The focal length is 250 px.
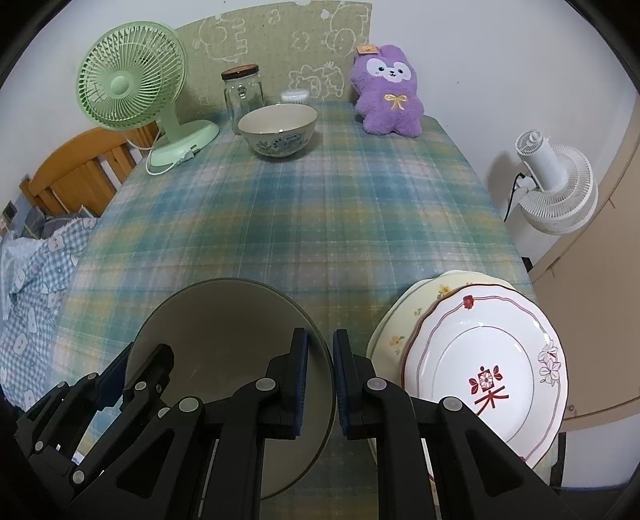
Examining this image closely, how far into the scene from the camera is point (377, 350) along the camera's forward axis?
0.548 ft

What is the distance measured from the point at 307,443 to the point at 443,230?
0.28 meters

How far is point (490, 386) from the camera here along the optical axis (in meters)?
0.15

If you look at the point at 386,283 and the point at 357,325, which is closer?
the point at 357,325

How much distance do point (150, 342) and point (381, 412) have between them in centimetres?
13.9

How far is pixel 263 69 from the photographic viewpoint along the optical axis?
1.304 feet

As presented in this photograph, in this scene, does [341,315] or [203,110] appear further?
[203,110]

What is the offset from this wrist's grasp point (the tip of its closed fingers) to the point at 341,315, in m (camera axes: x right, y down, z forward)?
(0.020, 0.002, 0.097)

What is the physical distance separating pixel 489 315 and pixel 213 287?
22.1 cm

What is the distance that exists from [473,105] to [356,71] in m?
0.34

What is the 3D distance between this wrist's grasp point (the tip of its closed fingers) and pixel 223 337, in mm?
67

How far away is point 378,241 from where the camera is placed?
0.27 metres

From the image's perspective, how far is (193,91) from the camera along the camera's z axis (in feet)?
1.37

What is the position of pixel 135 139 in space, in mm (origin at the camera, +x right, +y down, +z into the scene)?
(-508, -373, 464)

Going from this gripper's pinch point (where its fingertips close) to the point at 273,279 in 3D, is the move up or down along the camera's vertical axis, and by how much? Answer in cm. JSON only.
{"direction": "up", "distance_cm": 3.1}

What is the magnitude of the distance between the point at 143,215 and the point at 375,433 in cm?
41.5

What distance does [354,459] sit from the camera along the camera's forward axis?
15.9 cm

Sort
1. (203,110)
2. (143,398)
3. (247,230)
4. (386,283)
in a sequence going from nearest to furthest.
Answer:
1. (143,398)
2. (386,283)
3. (247,230)
4. (203,110)

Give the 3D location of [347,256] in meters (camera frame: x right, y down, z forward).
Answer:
(0.030, -0.018, 0.260)

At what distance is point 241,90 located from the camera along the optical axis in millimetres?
333

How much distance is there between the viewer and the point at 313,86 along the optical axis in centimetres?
44.2

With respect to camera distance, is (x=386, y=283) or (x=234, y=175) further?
(x=234, y=175)

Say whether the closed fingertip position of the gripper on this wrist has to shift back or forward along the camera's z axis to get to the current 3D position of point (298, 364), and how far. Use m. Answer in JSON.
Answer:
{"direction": "back", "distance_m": 0.038}

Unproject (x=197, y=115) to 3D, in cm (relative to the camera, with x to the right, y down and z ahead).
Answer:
(-30.8, -40.6, 47.8)

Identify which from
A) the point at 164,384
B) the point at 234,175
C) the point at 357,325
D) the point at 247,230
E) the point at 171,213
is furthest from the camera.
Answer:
the point at 234,175

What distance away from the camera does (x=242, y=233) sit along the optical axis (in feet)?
0.92

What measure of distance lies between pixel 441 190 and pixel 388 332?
257 mm
